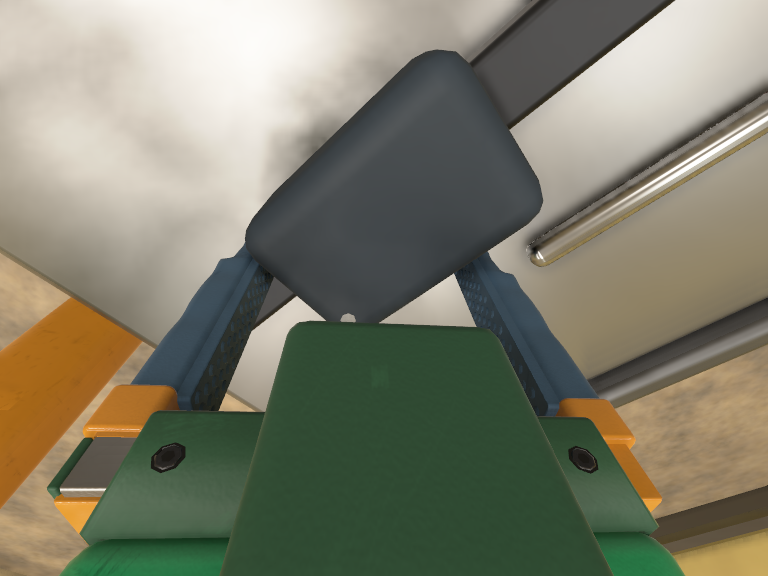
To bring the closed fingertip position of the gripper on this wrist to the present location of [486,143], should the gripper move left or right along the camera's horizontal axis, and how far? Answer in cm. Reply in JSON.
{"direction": "right", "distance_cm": 3.5}

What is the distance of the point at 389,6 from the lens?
132 mm

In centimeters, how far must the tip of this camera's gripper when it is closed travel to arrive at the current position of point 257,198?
6.0

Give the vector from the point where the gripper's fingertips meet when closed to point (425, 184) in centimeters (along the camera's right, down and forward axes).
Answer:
(1.9, -0.9, -6.5)

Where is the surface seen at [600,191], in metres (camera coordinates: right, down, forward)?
(0.105, -0.047, 0.170)

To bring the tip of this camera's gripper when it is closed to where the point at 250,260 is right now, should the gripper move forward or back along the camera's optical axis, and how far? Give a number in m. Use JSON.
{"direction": "back", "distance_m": 0.041}

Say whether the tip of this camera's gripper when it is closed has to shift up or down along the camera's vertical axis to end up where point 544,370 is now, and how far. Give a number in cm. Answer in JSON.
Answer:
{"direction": "down", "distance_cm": 4.3}

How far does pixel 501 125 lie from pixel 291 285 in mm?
82

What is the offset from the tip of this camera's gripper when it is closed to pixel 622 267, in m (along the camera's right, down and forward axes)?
(0.139, 0.010, 0.026)

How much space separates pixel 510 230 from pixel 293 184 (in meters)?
0.070

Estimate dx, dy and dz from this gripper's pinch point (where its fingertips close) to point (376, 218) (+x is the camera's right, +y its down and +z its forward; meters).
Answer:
(0.005, 0.000, -0.060)

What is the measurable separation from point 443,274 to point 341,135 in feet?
0.179

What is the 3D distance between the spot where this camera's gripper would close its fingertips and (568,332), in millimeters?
141

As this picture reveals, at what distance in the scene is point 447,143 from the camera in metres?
0.096

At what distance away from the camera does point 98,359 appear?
507 mm

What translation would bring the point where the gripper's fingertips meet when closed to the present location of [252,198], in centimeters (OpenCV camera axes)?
(-5.7, -2.2, 0.4)

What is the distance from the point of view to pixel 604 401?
0.083 metres

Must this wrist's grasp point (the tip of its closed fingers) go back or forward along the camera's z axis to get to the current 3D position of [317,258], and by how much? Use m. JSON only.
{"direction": "back", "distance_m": 0.052}

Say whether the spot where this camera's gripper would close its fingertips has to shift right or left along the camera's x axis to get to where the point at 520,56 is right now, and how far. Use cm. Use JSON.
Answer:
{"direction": "right", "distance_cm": 5.6}

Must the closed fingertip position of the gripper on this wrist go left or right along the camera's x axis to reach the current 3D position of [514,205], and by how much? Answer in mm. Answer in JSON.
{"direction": "right", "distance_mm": 46}
